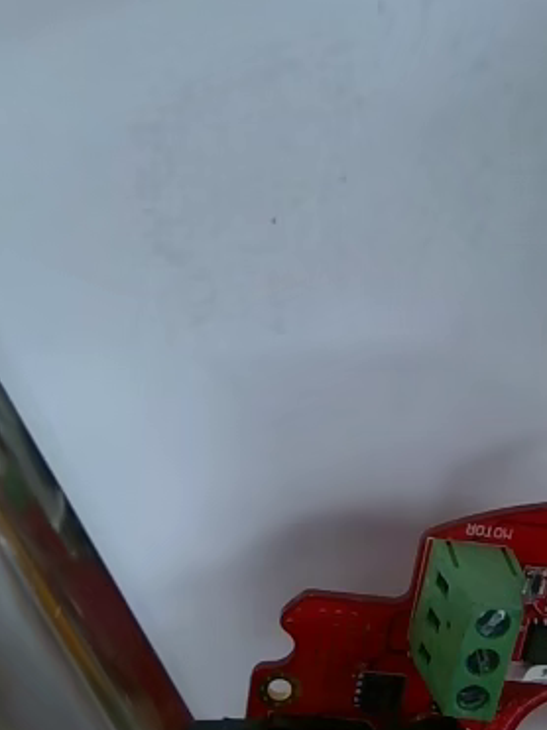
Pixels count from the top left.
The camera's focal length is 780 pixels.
Please report the distance between the lens and the spot at 498,469. Tell me briefly.
Answer:
The estimated depth of the spot at 498,469 from the camera is 4.8 inches.
Please report the distance between the lens and the spot at 22,203. Tell me briefly.
Answer:
The estimated depth of the spot at 22,203 from the camera is 4.3 inches.
Please report the distance between the lens and the spot at 425,8. Tell me briefly.
Answer:
The estimated depth of the spot at 425,8 from the camera is 4.0 inches.
Please report the distance between the lens and the spot at 156,113. Tell me briefly.
Answer:
The estimated depth of the spot at 156,113 from the camera is 4.1 inches.
Please report the distance between the lens and the spot at 239,416. Tell me briefly.
Answer:
The estimated depth of the spot at 239,416 from the camera is 4.7 inches.
